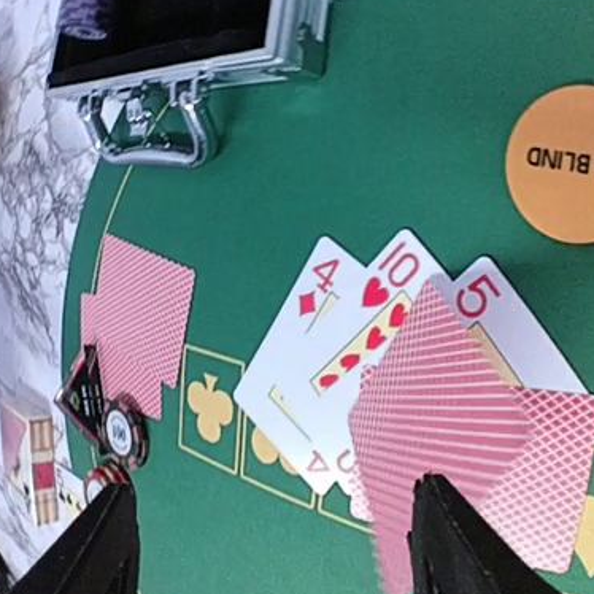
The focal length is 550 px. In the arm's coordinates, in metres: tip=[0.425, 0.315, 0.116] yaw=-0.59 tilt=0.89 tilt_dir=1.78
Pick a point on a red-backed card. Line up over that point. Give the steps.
Red-backed card: at (435, 410)
Where the gripper would land: (472, 412)
Offset right in the image ≈ -0.014 m
Offset up in the image ≈ 0.000 m
Image right, in the arm's axes = (cos(yaw), sin(yaw)) = (cos(-0.59), sin(-0.59)) = (0.831, -0.556)
Image up, in the arm's axes = (-sin(yaw), cos(yaw)) = (0.556, 0.831)
Move = offset right × image right + offset up × image up = -0.014 × (0.831, -0.556) + 0.000 × (0.556, 0.831) = (-0.012, 0.008) m
Goal = tip + move = (0.425, 0.315) + (-0.012, 0.008) = (0.413, 0.323) m
Length of the move = √((-0.012)² + 0.008²) = 0.014 m
Lined up before moving (within 0.02 m)? 0.014 < 0.02, so yes
